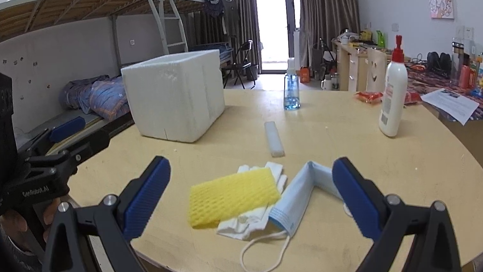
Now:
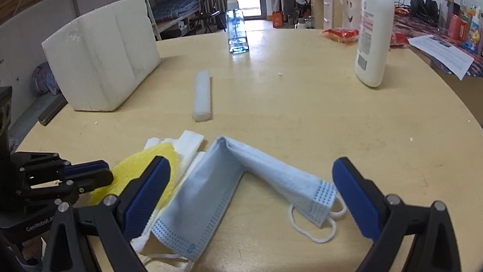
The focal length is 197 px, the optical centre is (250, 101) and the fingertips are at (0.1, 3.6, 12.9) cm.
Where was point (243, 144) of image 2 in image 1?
[322, 166]
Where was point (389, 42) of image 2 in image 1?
[403, 104]
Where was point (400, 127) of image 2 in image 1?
[410, 163]
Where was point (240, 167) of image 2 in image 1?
[313, 183]
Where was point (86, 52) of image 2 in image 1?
[181, 92]
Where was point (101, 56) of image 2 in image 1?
[191, 96]
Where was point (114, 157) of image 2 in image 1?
[205, 177]
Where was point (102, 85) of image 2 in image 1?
[189, 121]
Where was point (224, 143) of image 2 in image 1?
[311, 164]
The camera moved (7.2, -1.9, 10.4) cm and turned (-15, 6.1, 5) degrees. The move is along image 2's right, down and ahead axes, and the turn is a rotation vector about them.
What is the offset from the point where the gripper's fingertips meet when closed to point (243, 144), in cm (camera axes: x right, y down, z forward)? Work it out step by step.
In image 1: (322, 166)
Lens distortion: too large to triangulate
Depth by eye ≈ 13.6 cm
Right of the camera = (x − centre x) × depth ÷ focal length = (243 − 250) × 13.6 ÷ 197 = -0.5 cm
Down from the camera = (y − centre y) × depth ÷ focal length = (144 − 101) × 13.6 ÷ 197 = 3.0 cm
From the fingertips = (right, down, depth) − fingertips = (-0.5, 3.0, 13.6) − (0.1, 3.6, 12.9) = (-0.6, -0.6, 0.7) cm
Would closing now pinch that exact spot? maybe
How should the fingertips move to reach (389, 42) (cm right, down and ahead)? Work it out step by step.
In image 1: (403, 104)
Lens distortion: too large to triangulate
Depth by eye ≈ 20.2 cm
Right of the camera ≈ 18.2 cm
Down from the camera ≈ -7.8 cm
From the fingertips = (right, down, depth) − fingertips = (18.2, -7.8, 20.2) − (0.1, 3.6, 12.9) = (18.1, -11.4, 7.3) cm
Would closing now pinch that exact spot? no
